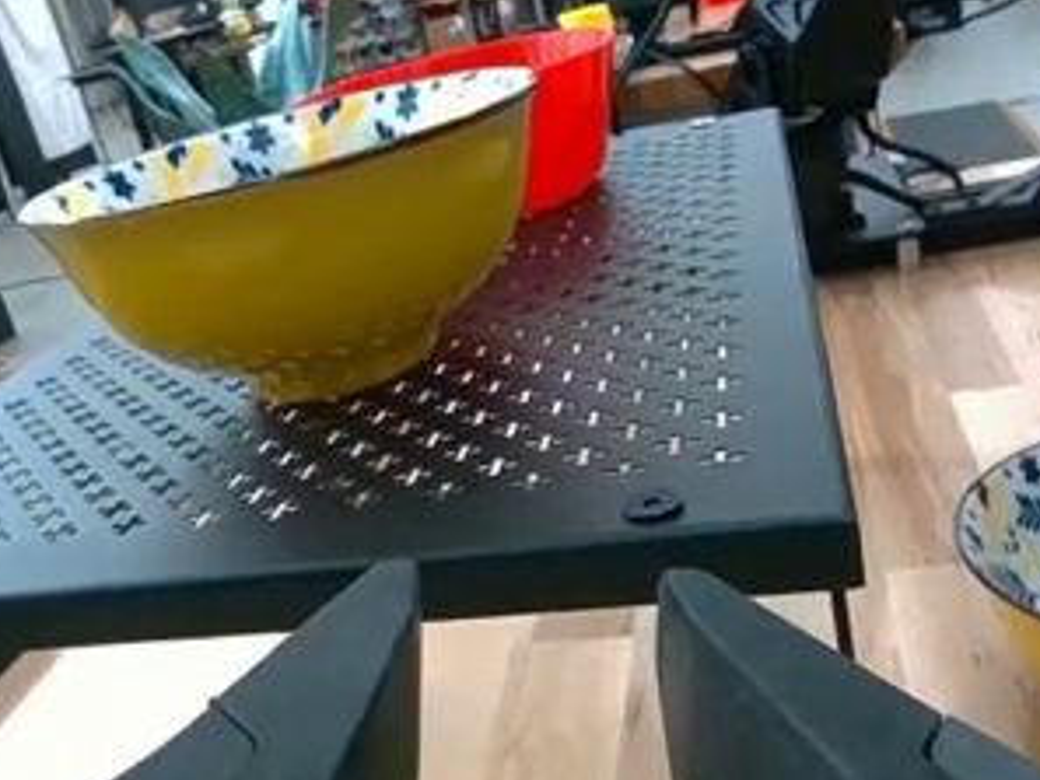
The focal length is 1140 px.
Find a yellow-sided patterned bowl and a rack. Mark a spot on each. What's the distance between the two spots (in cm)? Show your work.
Yellow-sided patterned bowl: pixel (292, 211), depth ≈ 22.2 cm
Rack: pixel (348, 438), depth ≈ 23.8 cm
Gap across the image ≈ 4.6 cm
Depth gap = 23.8 − 22.2 = 1.6 cm
Straight-line distance = √(gap across the image² + depth gap²) = √(4.6² + 1.6²) = 4.9 cm
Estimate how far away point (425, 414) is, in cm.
24.1
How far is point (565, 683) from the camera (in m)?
0.392
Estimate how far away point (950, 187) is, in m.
0.790
